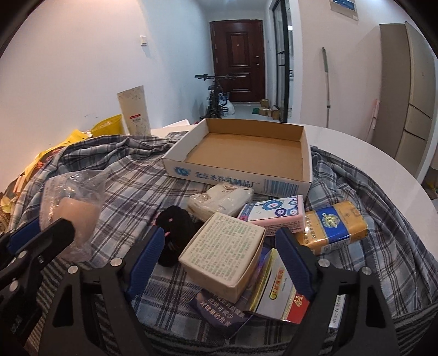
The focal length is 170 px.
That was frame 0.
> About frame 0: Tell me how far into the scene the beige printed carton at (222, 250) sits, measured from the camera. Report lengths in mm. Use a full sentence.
The beige printed carton at (222, 250) appears at a camera distance of 104 mm.
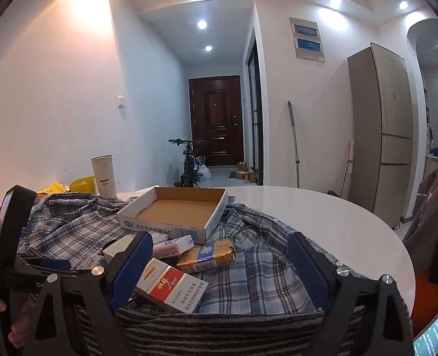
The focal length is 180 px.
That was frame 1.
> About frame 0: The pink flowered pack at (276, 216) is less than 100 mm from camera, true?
no
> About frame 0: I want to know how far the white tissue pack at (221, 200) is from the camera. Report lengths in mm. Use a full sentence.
The scene depth at the white tissue pack at (221, 200) is 196 mm.
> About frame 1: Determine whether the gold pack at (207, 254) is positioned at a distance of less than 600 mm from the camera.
yes
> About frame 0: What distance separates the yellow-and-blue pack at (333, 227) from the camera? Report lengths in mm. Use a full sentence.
The yellow-and-blue pack at (333, 227) is at a depth of 141 mm.
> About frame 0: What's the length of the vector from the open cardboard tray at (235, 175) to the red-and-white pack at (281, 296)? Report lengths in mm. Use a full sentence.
The distance from the open cardboard tray at (235, 175) to the red-and-white pack at (281, 296) is 169 mm.
